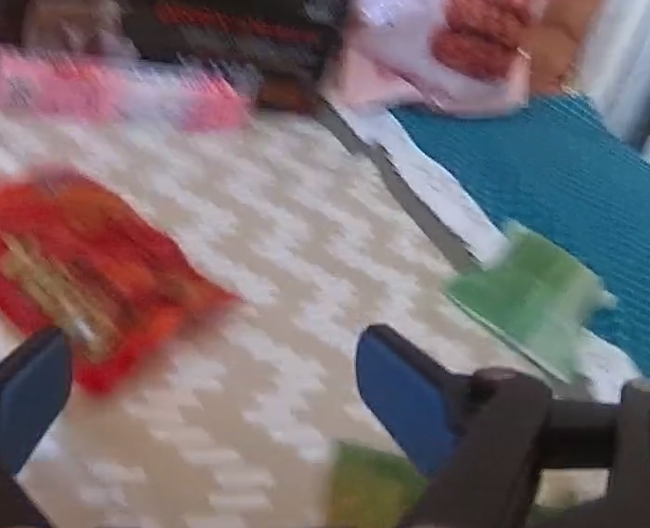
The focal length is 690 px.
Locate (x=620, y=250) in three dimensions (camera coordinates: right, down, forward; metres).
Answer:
(0.187, -0.004, 0.407)

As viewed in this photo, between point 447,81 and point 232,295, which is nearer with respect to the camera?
point 232,295

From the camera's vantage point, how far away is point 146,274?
209 mm

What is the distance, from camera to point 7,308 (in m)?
0.180

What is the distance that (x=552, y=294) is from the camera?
28.4 cm

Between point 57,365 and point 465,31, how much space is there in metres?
0.401

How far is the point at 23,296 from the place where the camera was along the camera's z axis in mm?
185

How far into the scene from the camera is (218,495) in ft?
0.551

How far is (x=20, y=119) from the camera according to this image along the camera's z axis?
0.274m

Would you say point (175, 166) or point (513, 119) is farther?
point (513, 119)

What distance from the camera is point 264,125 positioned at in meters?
0.371

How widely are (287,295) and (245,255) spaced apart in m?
0.024

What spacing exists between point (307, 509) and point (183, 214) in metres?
0.133

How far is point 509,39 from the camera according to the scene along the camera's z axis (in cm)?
47.6

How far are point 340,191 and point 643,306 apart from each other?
184 millimetres

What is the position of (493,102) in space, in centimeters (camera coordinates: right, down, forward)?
(13.0, -11.9, 50.4)

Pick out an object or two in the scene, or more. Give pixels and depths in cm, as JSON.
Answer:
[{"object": "bed", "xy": [283, 229], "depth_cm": 28.4}, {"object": "red snack packet", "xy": [74, 275], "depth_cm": 19.5}]

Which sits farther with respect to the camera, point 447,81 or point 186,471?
point 447,81
